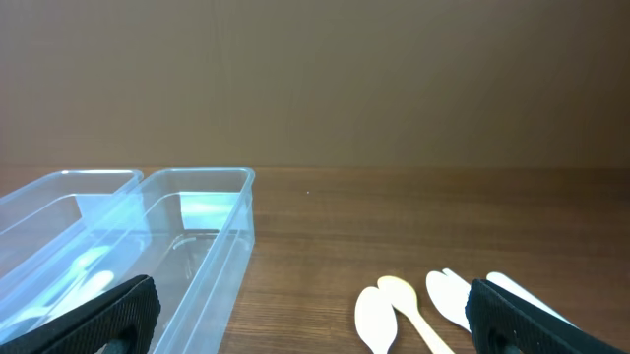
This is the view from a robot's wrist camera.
Pixel x=328, y=31 — depth? [inches] Digits only.
20.4

Pixel x=558, y=241 — depth? [inches] Digits only.
15.5

Pixel x=578, y=216 — depth? [inches] Digits only.
17.3

Pixel x=341, y=145 — depth? [inches] Digits only.
23.9

Pixel x=187, y=163 — depth? [inches] Digits only.
26.0

